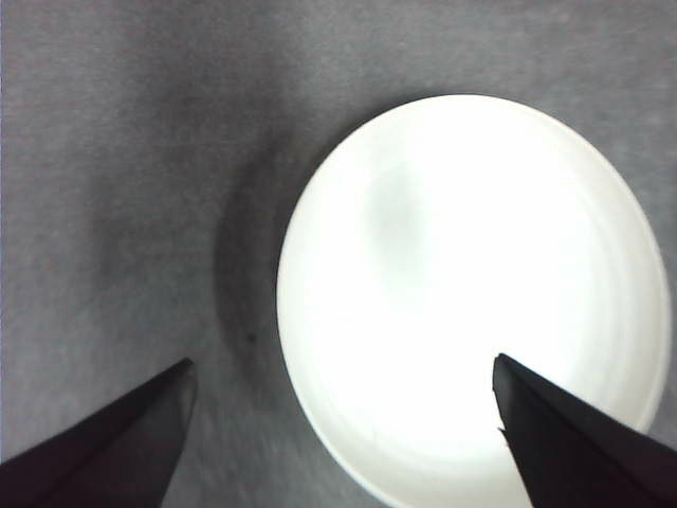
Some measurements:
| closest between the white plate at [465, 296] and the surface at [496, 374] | The surface at [496, 374]. |
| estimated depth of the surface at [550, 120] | 0.254 m. |
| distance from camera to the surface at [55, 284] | 0.216 m. |
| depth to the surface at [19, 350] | 0.209 m. |
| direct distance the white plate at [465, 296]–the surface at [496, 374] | 0.140 m. |
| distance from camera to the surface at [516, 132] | 0.256 m. |
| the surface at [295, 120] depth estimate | 0.251 m. |
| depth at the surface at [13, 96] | 0.223 m. |
